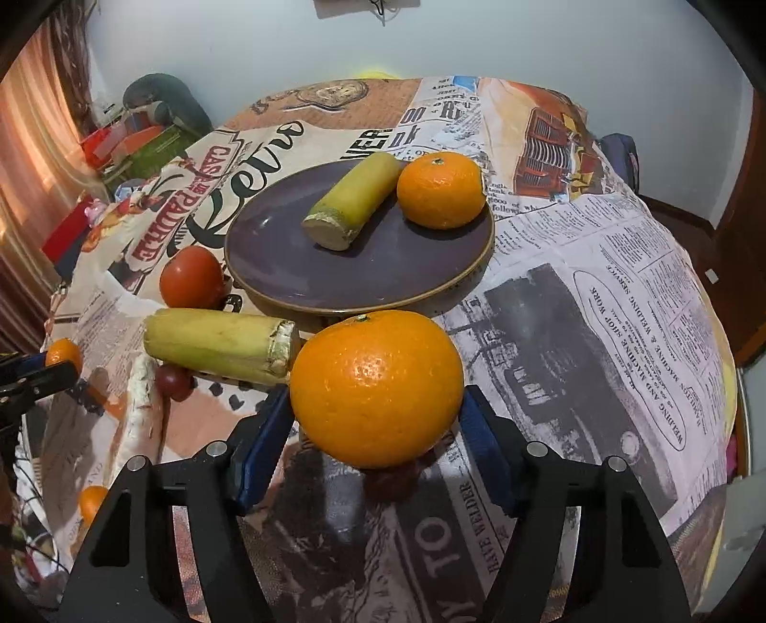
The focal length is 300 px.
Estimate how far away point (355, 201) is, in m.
0.183
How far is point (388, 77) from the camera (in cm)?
92.5
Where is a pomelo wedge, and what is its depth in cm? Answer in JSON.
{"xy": [141, 412], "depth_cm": 11.8}
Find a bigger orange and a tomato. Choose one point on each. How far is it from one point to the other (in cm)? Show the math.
Bigger orange: at (377, 386), depth ~ 8.9 cm
Tomato: at (191, 276), depth ~ 16.4 cm
Gap in the image plane ~ 12.8 cm
Depth gap = 16.4 - 8.9 = 7.5 cm
Straight-line distance = sqrt(gap in the image plane**2 + depth gap**2) = sqrt(12.8**2 + 7.5**2) = 14.8 cm
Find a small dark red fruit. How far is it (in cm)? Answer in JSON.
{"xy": [174, 380], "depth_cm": 14.0}
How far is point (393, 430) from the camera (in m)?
0.088
